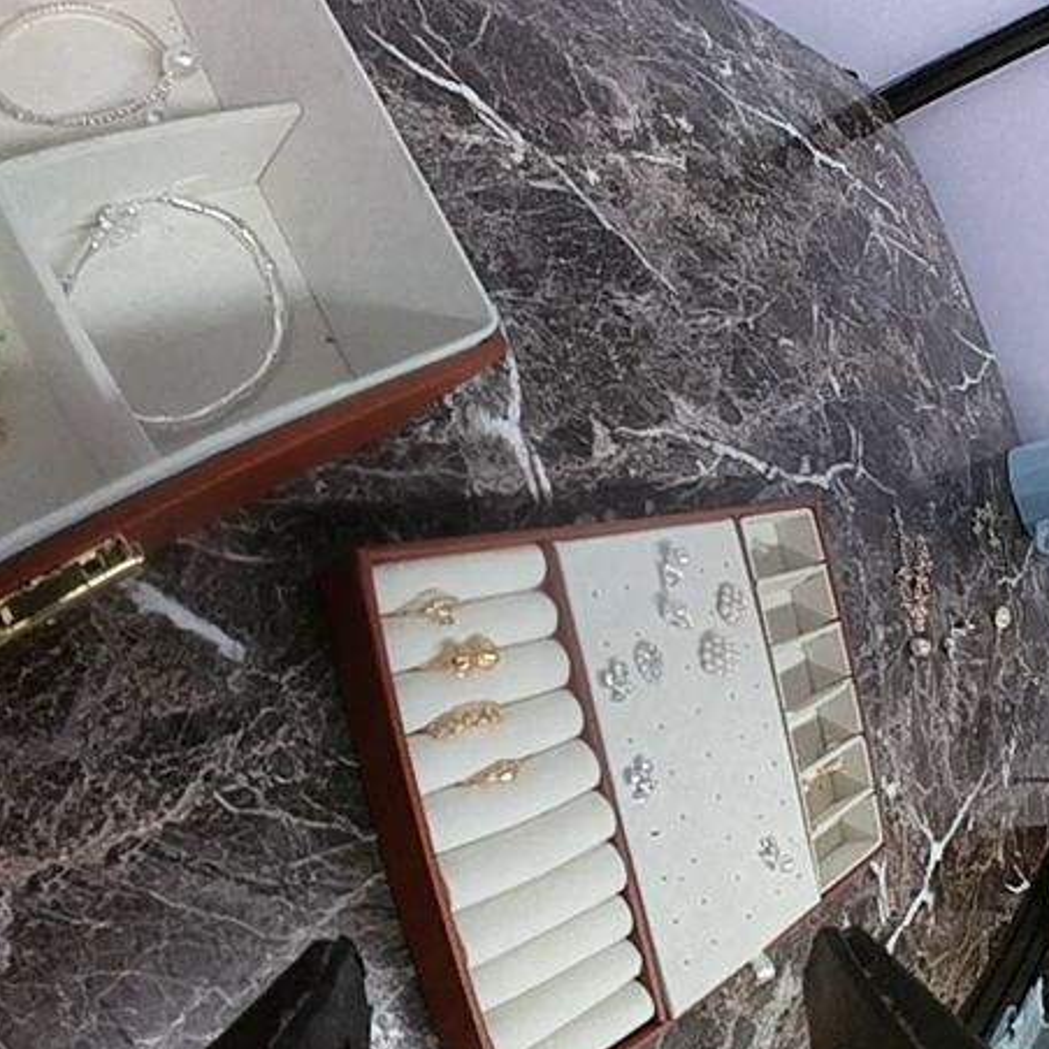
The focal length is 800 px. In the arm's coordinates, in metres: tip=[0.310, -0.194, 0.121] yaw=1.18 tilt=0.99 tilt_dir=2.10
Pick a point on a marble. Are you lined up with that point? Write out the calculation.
Marble: at (110, 825)
Where the gripper would land if lowered straight down: (277, 891)
Gap right in the picture ≈ -0.042 m
Gap up in the picture ≈ 0.014 m
Picture right, in the arm's axes = (cos(yaw), sin(yaw)) = (cos(1.18), sin(1.18)) = (0.381, 0.925)
Picture up, in the arm's axes = (-sin(yaw), cos(yaw)) = (-0.925, 0.381)
Move = gap right · picture right + gap up · picture up = -0.042 · (0.381, 0.925) + 0.014 · (-0.925, 0.381) = (-0.029, -0.034) m
Target = tip + move = (0.310, -0.194) + (-0.029, -0.034) = (0.281, -0.228) m
Distance to move = √((-0.029)² + (-0.034)²) = 0.045 m
Lined up (within 0.02 m)? 0.045 ≥ 0.02, so no
